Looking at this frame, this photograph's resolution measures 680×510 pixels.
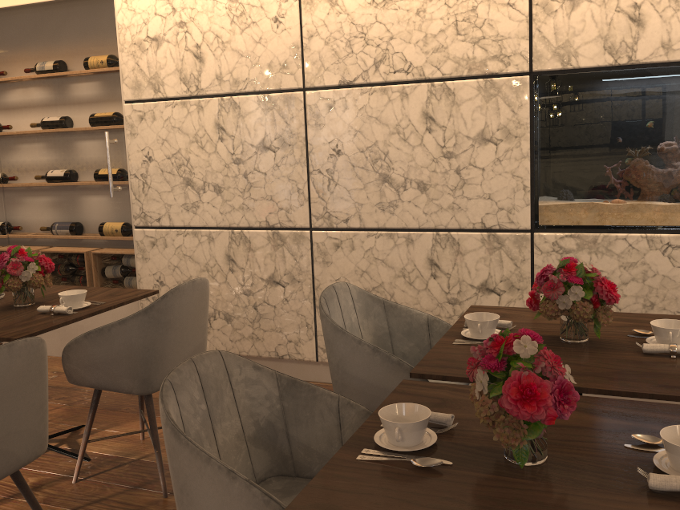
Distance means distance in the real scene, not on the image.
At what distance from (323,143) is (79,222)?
74.2 inches

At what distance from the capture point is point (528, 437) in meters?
1.45

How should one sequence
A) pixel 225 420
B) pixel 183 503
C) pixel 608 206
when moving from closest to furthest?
pixel 183 503 < pixel 225 420 < pixel 608 206

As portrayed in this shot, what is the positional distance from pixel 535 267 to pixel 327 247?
116cm

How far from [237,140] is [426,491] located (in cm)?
306

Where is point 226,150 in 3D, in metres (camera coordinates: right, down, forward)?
(-0.67, -0.62, 4.21)

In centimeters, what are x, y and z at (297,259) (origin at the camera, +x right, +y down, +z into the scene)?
(-25, 2, 415)

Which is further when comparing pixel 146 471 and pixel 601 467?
pixel 146 471

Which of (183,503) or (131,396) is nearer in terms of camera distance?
(183,503)

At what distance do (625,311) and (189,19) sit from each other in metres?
2.92

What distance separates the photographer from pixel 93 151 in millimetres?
4643

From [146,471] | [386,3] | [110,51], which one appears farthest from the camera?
[110,51]

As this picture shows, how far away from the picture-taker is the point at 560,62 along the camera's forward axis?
3.42 meters

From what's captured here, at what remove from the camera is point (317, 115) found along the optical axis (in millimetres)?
3956

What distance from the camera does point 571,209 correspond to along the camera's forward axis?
11.6 ft

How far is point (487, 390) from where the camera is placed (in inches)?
59.8

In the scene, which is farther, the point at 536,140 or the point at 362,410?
the point at 536,140

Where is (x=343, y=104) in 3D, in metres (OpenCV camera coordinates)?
(0.02, -0.83, 3.89)

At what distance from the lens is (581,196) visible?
3.51 metres

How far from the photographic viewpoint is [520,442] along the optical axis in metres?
1.44

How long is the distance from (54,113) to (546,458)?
4175 mm

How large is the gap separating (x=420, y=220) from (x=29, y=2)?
3.00 metres

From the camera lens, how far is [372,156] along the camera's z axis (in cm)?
387
